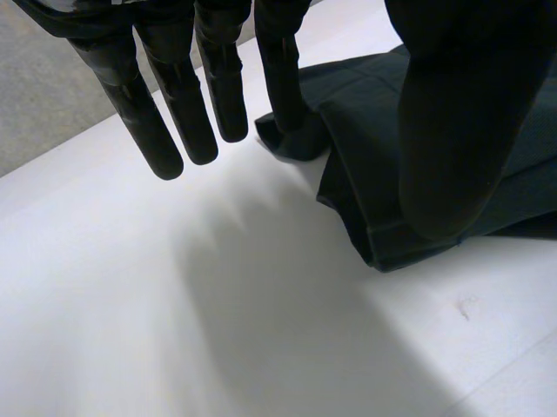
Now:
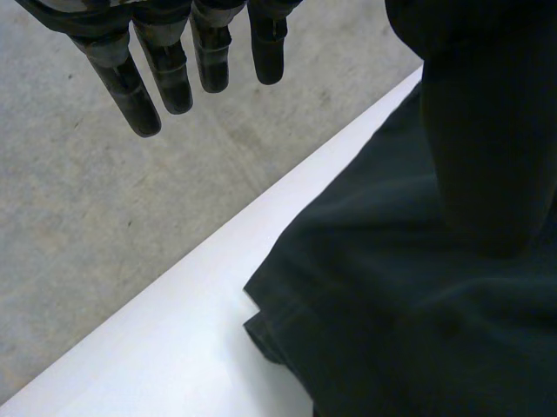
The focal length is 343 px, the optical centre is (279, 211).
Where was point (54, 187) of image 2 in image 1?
out of view
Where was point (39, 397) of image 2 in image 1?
[16, 187]
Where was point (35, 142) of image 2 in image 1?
out of view
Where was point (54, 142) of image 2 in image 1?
out of view
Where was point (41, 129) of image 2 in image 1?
out of view
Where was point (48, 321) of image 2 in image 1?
[21, 117]
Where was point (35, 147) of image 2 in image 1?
out of view
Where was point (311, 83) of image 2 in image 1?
out of view
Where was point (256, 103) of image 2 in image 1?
out of view
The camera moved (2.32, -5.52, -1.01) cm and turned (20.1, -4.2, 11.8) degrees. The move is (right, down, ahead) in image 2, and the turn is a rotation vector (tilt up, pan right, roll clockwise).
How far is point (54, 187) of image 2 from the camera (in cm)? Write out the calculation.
Same point in image 1: out of view, so can't triangulate
Estimated depth: about 49.8 cm
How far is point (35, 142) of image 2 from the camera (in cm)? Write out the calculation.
Same point in image 1: out of view, so can't triangulate
Estimated depth: about 48.1 cm
